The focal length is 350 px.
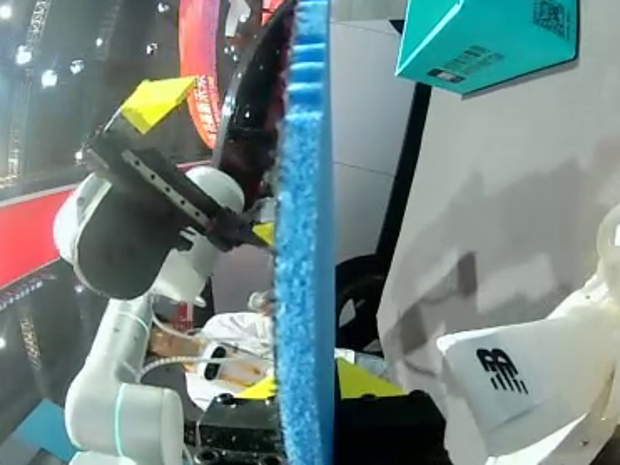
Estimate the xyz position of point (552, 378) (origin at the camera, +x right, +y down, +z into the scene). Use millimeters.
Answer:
(90, 55, 101)

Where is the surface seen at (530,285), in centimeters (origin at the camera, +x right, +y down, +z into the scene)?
(22.9, 5.5, 31.5)

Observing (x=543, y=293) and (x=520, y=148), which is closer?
(x=543, y=293)

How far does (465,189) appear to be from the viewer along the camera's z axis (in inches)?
21.55

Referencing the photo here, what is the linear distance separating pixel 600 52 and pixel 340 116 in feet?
7.72

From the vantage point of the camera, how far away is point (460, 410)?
0.39m

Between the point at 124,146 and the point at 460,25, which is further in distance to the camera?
the point at 460,25

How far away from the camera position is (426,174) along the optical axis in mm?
790

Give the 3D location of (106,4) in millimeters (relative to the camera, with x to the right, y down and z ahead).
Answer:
(-3141, -3462, 3905)

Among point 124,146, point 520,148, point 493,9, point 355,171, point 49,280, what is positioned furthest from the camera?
point 49,280

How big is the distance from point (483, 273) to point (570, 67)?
28.4 centimetres

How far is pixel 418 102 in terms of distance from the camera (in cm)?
240.0

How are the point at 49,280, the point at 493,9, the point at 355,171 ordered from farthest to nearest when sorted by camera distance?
the point at 49,280 > the point at 355,171 > the point at 493,9

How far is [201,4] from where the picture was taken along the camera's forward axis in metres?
4.24

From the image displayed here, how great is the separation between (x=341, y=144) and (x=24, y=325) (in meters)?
4.94

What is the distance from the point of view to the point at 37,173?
12.497 ft

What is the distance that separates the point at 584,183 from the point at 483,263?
8.09 inches

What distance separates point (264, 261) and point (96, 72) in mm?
4154

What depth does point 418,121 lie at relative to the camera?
243.6 cm

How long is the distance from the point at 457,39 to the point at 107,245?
400mm

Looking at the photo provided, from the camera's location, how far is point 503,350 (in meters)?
0.11

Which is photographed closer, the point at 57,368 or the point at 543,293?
the point at 543,293

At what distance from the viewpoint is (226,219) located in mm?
260
